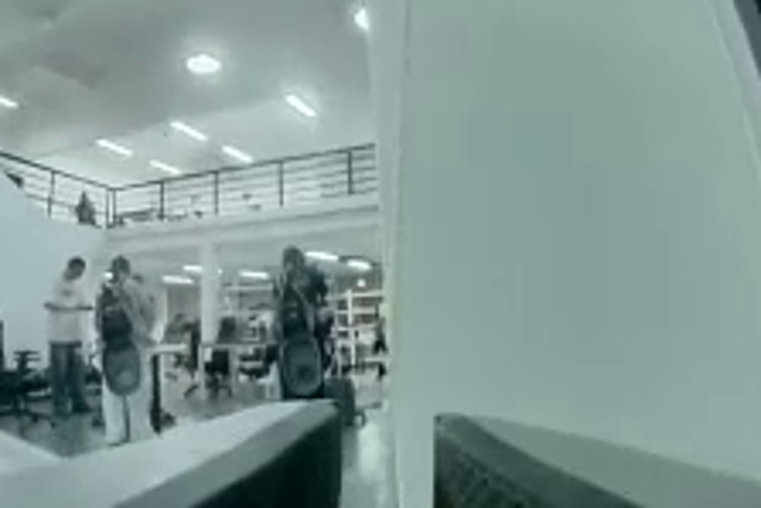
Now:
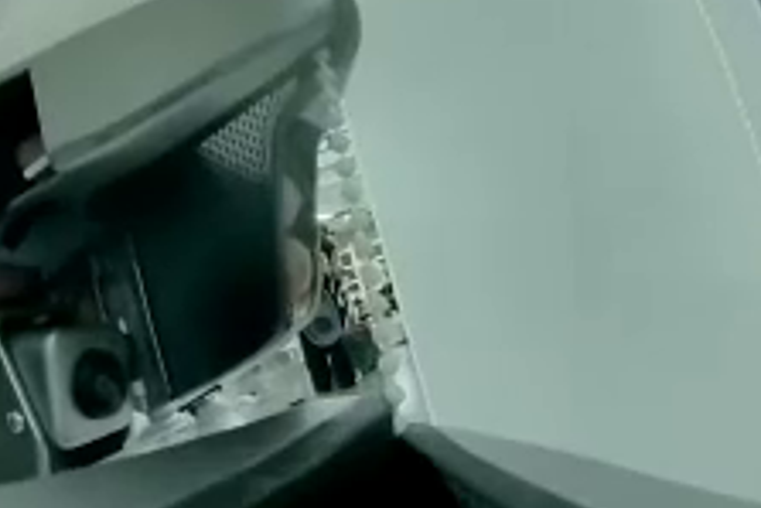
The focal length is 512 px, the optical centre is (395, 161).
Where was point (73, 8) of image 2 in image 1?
[132, 17]
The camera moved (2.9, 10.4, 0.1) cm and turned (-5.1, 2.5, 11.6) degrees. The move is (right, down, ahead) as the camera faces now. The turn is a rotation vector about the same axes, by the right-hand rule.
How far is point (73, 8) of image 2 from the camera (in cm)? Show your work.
Same point in image 1: (132, 17)
Lens distortion: too large to triangulate
Estimated depth ~ 190.7 cm
